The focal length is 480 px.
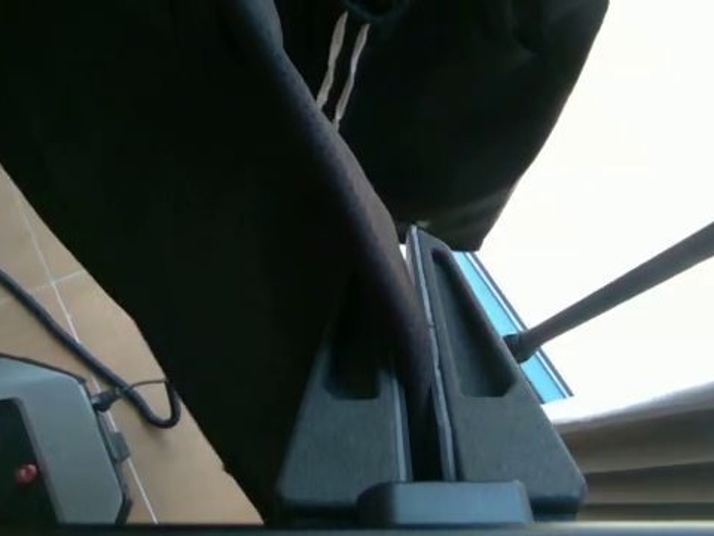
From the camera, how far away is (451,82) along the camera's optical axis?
1.660 feet

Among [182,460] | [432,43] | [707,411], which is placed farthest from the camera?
[182,460]

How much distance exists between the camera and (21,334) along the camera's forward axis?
3.801 ft

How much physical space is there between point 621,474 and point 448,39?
2.871 feet

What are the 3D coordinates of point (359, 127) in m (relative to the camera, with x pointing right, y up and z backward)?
(0.003, 0.167, -0.569)

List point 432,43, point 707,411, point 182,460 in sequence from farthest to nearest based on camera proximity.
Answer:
point 182,460 → point 707,411 → point 432,43

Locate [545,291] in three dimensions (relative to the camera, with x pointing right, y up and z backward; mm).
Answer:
(570, -70, -1437)

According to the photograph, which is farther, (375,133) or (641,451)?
(641,451)

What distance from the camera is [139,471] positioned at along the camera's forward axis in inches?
42.33

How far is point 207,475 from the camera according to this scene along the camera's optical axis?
1105 mm

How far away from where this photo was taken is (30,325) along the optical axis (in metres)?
1.17

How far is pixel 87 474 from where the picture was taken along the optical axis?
0.84m

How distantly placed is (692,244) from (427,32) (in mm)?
306

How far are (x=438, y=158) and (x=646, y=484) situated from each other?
744mm

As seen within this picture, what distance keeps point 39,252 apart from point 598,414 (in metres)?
1.38

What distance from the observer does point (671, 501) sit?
830mm

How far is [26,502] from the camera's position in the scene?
2.634 ft

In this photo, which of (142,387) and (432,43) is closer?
(432,43)

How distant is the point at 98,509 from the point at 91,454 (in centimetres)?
9.4

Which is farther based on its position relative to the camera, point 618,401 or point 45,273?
point 45,273

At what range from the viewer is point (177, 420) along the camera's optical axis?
1135mm

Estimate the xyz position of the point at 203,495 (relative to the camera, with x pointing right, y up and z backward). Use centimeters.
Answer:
(-35.0, -51.8, -108.8)

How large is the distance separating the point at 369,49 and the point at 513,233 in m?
1.14
